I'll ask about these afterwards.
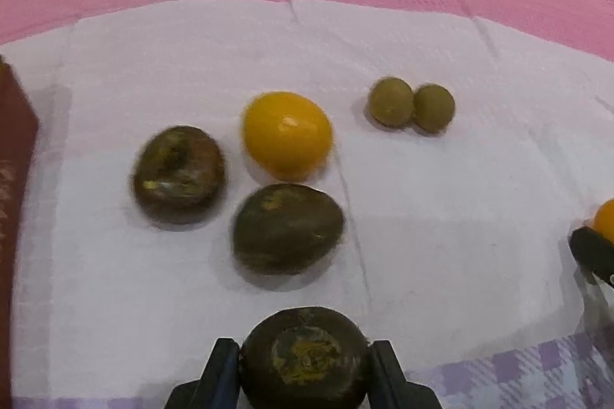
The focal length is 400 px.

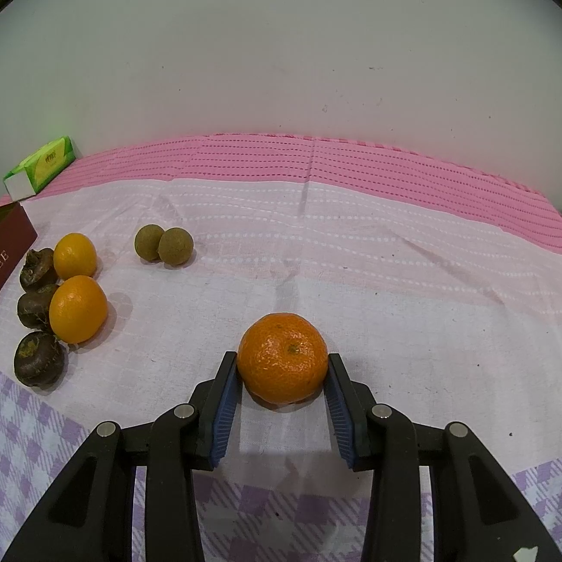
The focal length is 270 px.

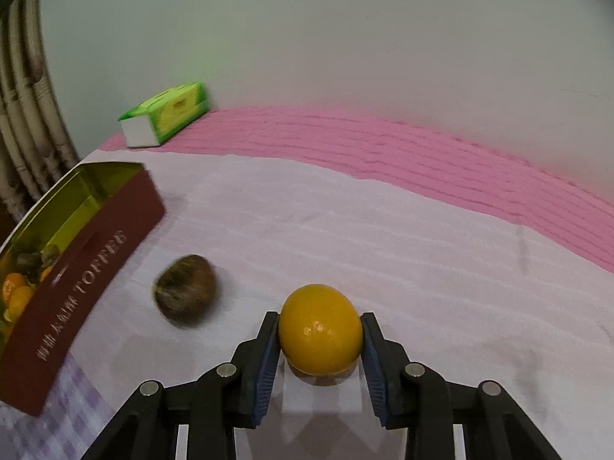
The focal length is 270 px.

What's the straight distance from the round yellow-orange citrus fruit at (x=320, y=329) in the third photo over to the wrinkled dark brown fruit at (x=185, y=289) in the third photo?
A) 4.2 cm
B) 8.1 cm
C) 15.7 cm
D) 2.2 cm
B) 8.1 cm
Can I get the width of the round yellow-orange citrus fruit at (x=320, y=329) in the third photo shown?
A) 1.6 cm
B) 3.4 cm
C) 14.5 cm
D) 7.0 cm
B) 3.4 cm
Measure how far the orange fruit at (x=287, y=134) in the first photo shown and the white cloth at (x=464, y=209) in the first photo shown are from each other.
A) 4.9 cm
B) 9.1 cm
B) 9.1 cm
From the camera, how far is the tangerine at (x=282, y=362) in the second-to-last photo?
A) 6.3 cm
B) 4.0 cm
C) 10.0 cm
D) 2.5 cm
C) 10.0 cm
